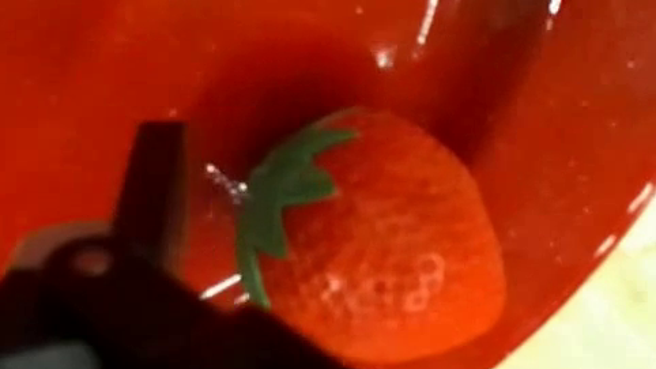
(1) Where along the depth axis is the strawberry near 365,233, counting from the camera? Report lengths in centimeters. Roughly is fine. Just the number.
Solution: 16
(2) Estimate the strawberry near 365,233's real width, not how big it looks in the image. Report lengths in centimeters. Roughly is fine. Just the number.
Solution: 4
